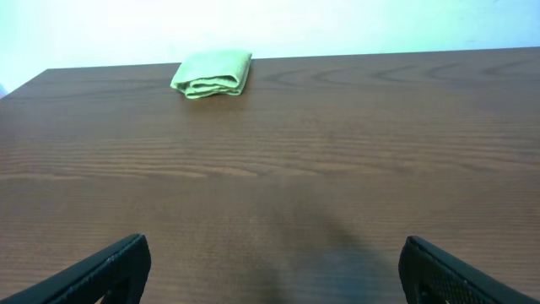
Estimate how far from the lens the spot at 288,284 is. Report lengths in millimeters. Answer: 231 mm from the camera.
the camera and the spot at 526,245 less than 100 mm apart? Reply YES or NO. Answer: NO
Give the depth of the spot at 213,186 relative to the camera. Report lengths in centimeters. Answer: Roughly 32.0 cm from the viewpoint.
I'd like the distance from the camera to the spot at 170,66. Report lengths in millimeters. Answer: Around 594 mm.
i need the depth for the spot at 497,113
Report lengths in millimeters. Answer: 393 mm, roughly.
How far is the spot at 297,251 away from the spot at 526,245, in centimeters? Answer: Estimated: 20.4 cm.
